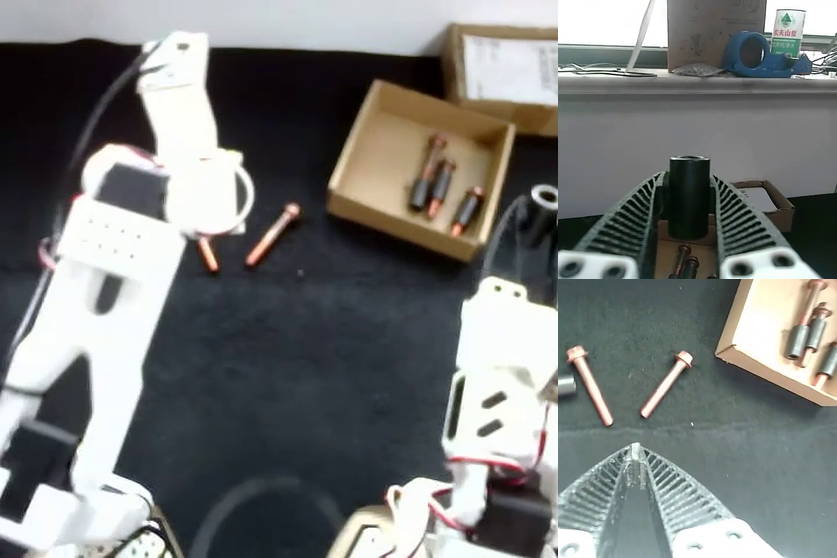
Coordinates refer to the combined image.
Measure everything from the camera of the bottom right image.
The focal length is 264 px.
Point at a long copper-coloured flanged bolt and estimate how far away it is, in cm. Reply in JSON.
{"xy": [590, 385], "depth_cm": 22.1}
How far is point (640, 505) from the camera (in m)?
0.238
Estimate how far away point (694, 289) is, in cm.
25.3
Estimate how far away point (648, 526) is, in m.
0.240
